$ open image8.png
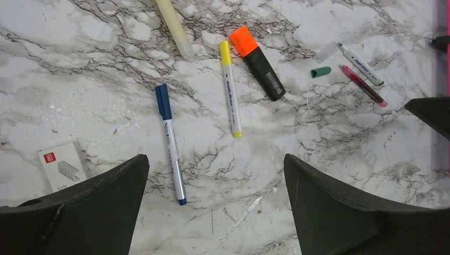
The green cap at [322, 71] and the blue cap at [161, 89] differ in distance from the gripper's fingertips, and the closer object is the blue cap.
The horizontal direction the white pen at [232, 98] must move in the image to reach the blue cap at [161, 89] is left.
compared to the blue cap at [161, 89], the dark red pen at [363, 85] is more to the right in this shot.
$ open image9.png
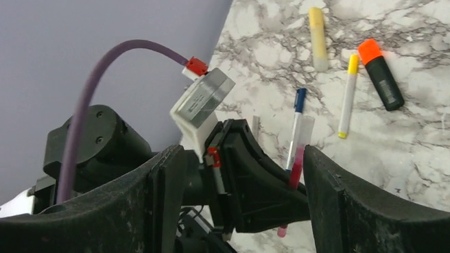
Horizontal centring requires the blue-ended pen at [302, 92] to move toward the left.
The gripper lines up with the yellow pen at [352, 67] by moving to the right.
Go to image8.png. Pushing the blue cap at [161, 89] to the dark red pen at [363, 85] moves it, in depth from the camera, farther
